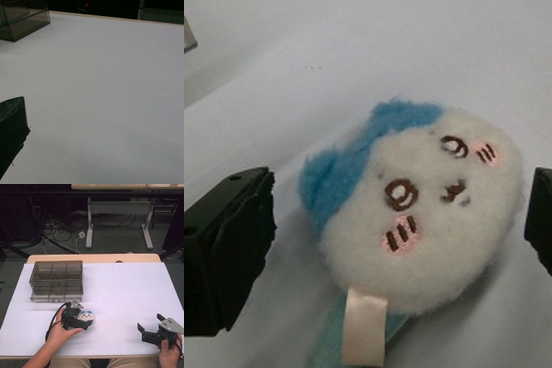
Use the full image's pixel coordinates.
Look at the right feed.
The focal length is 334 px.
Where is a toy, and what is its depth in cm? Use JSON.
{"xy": [417, 207], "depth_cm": 8.2}
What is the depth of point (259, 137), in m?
0.119
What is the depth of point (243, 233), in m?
0.076
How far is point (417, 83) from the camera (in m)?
0.137
